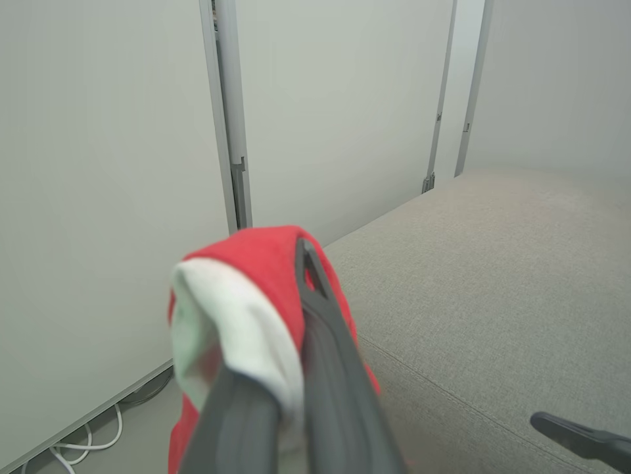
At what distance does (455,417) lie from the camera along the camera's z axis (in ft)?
1.23

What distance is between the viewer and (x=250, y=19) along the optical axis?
0.60m

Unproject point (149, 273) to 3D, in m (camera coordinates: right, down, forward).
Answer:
(-0.339, 0.074, 0.637)

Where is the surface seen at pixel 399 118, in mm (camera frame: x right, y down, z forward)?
(294, -418, 1135)

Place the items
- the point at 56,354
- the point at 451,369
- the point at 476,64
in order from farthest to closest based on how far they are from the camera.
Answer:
the point at 476,64, the point at 56,354, the point at 451,369

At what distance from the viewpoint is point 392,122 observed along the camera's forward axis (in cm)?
110.9

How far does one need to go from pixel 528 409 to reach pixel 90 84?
0.71m

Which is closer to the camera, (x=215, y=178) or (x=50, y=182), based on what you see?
(x=50, y=182)

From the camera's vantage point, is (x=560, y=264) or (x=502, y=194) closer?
(x=560, y=264)

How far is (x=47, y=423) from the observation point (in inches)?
22.44

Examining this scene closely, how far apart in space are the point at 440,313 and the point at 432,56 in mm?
1049

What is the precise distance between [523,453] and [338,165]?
31.03 inches

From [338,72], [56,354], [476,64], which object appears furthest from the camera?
[476,64]

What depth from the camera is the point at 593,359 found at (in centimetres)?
39.6

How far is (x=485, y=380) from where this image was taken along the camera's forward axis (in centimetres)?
38.4

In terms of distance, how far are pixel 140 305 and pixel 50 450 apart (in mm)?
344

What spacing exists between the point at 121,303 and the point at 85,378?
0.16 m

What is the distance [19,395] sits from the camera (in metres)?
0.52

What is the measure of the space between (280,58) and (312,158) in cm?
27.2

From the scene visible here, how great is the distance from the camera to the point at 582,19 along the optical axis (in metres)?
0.91

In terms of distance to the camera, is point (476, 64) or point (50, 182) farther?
point (476, 64)

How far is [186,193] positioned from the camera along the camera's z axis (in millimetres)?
644

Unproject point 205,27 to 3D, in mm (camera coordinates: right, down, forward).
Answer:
(-198, -378, 550)
